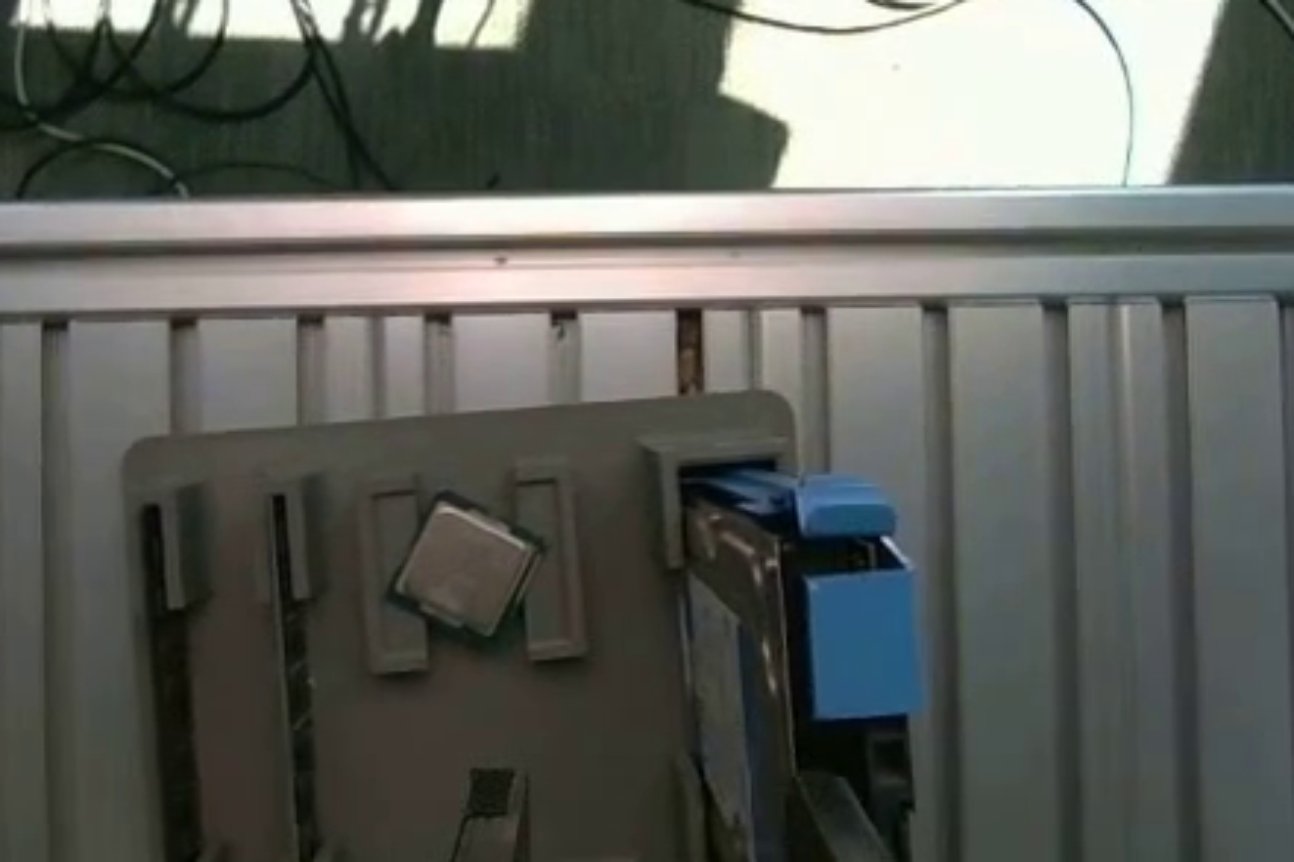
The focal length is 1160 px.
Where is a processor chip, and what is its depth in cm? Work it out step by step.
Position in the image: (468, 567)
Endpoints: (415, 544), (517, 595)
Apparent span = sqrt((517 - 415)**2 + (595 - 544)**2) = 114 px
True span ~ 3.4 cm
Distance from the camera = focal length * true span / apparent span = 1160 * 3.4 / 114 = 34.6 cm
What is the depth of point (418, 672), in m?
0.355
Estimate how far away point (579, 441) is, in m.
0.360
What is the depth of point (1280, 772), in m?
0.377
